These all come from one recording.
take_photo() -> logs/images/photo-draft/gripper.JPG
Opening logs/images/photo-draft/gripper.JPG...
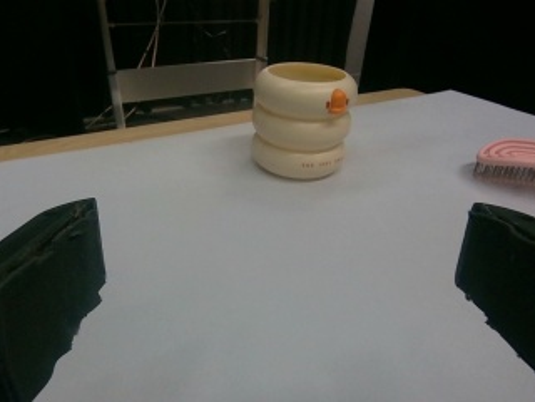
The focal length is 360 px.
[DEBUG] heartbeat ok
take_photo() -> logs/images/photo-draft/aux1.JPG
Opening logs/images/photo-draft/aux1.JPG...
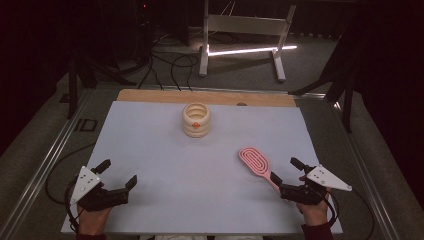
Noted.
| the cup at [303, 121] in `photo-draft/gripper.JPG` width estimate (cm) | 9.6 |
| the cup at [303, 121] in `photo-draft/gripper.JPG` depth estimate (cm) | 34.1 |
